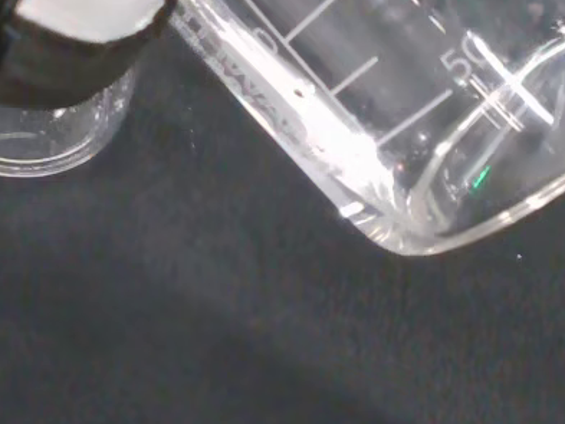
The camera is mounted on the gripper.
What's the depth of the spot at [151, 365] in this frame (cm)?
22.4 centimetres or so.
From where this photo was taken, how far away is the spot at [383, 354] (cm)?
Roughly 24.8 centimetres.
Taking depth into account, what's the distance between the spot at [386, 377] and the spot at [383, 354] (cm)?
That's roughly 0.7 centimetres.
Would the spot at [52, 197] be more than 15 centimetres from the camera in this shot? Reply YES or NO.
YES
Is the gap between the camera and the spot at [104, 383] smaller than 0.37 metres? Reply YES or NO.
YES
